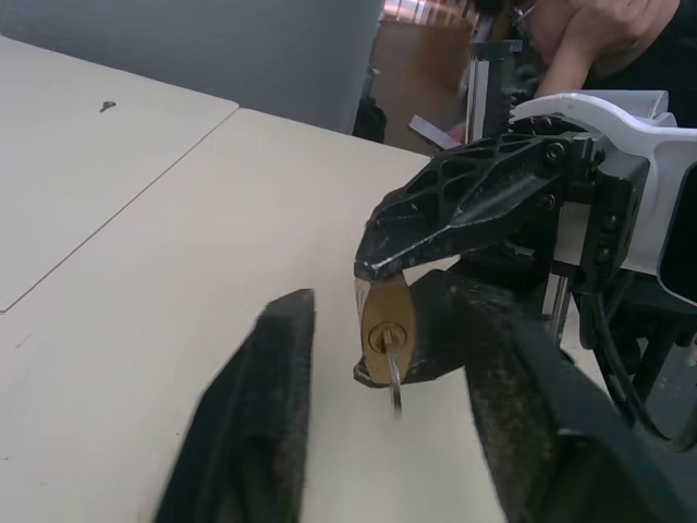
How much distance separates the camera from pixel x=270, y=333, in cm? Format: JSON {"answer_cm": 8.7}
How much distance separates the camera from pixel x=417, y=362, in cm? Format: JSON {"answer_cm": 10.8}
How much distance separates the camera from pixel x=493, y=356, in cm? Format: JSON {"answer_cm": 8.1}
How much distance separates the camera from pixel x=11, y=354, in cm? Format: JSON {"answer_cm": 22.9}
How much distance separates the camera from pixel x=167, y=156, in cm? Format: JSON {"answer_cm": 42.0}
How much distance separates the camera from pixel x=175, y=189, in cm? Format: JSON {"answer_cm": 38.0}
